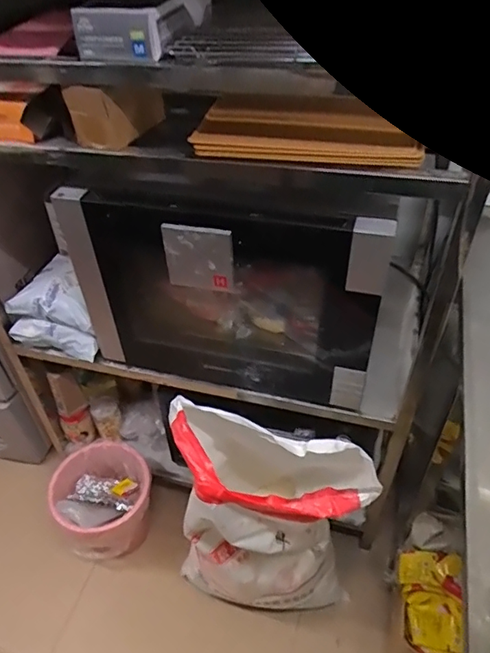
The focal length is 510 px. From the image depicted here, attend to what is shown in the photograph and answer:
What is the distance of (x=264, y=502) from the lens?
83.3 cm

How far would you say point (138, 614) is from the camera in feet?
4.27

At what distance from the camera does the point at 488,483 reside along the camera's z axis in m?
0.73

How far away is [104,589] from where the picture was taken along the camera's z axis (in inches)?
52.29

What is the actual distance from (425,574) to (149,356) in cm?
74.0

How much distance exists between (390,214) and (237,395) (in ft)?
1.80

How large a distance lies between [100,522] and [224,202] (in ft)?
2.86

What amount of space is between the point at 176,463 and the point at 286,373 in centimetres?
60.0

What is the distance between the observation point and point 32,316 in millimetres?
1166

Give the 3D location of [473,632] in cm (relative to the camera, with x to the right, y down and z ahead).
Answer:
(26.6, 35.6, 58.6)

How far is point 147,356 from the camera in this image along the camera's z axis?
1.16 metres

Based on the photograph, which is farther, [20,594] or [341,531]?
[20,594]

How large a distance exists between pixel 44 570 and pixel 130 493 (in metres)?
1.07

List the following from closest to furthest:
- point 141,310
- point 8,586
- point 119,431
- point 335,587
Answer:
point 141,310
point 335,587
point 119,431
point 8,586

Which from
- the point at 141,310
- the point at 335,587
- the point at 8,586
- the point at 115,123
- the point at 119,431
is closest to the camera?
the point at 115,123

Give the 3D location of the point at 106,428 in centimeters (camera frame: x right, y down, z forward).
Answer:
(-42.3, 31.3, 151.6)

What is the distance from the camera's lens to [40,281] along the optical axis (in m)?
1.18

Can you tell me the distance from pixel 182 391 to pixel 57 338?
1.055ft

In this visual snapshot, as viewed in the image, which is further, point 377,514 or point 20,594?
point 20,594

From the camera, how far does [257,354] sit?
1139 millimetres

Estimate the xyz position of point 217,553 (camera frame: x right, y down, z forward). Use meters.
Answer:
(-0.059, 0.492, 1.072)

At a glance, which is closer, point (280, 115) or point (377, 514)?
point (280, 115)

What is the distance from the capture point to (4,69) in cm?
85.5
